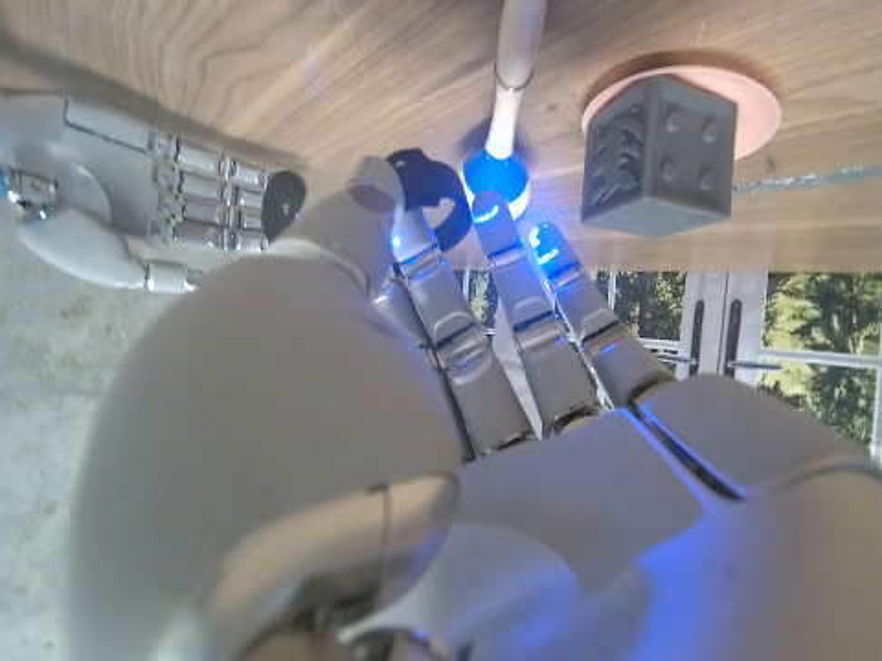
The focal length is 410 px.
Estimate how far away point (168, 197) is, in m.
0.328
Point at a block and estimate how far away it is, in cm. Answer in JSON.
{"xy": [660, 144], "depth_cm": 19.0}
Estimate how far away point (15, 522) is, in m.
0.552
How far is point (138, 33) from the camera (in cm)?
23.8
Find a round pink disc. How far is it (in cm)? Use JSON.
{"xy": [757, 120], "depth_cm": 20.6}
